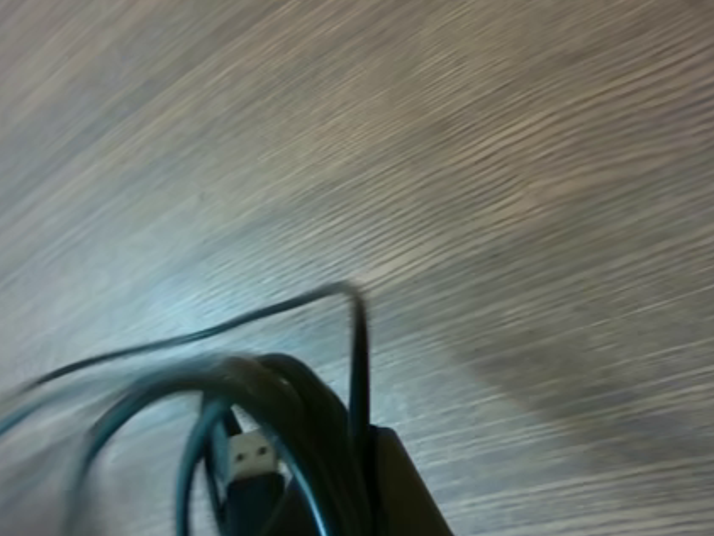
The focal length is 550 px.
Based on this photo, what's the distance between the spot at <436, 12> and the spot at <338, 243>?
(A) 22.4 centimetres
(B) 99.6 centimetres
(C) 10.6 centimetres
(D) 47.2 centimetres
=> (C)
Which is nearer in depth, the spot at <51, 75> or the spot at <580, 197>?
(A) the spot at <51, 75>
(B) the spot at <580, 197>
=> (B)
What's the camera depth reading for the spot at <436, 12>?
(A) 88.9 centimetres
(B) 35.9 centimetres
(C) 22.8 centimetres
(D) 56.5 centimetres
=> (C)
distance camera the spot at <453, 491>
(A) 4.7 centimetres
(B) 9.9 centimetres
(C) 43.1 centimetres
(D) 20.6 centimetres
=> (D)
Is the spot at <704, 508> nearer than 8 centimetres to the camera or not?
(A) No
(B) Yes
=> (A)
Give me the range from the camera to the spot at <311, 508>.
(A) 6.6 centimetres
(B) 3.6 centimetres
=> (A)
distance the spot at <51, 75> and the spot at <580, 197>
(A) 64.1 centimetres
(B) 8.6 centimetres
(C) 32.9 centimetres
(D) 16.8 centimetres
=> (C)
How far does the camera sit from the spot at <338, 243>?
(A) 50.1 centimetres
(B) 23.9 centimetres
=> (B)
